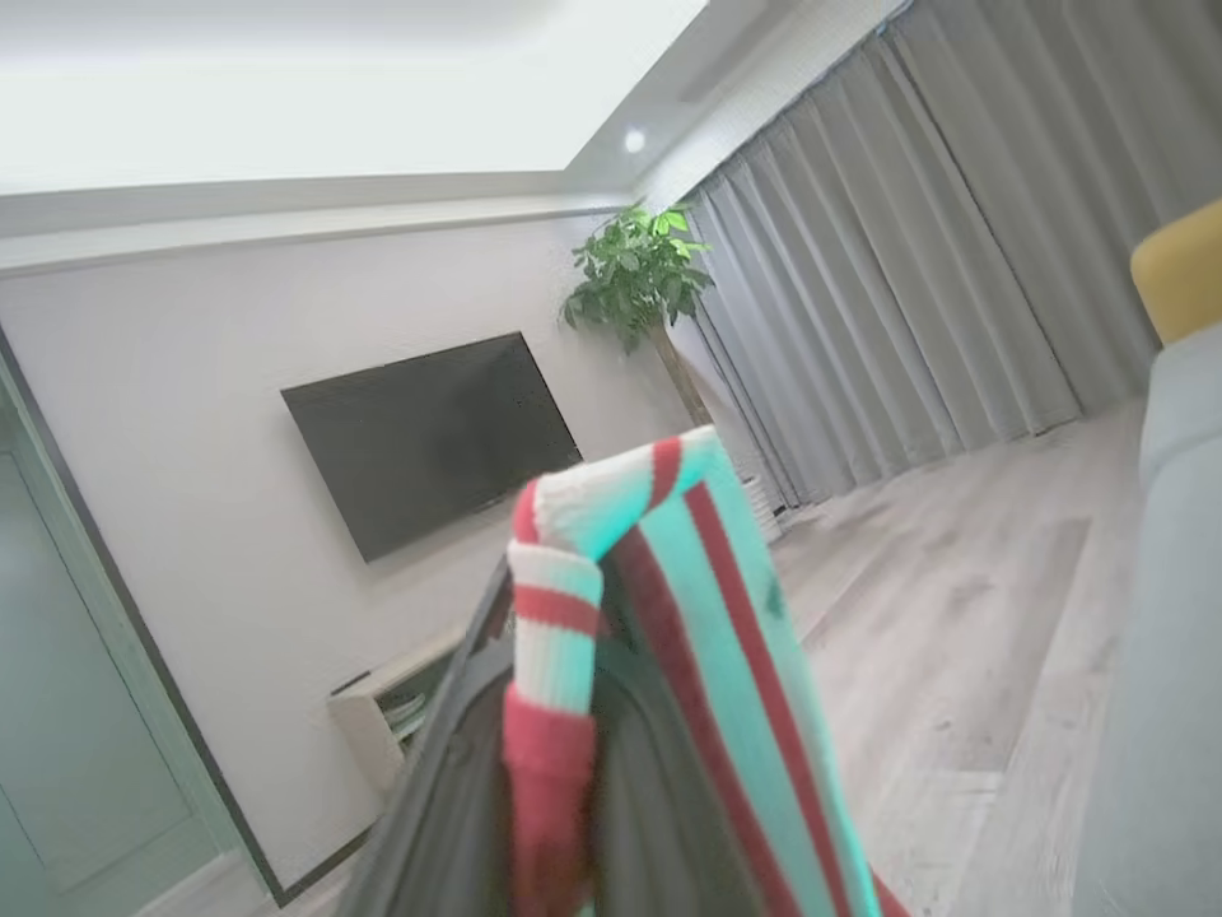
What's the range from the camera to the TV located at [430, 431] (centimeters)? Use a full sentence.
The distance from the camera to the TV located at [430, 431] is 266.8 centimeters.
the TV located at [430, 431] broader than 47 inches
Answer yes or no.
no
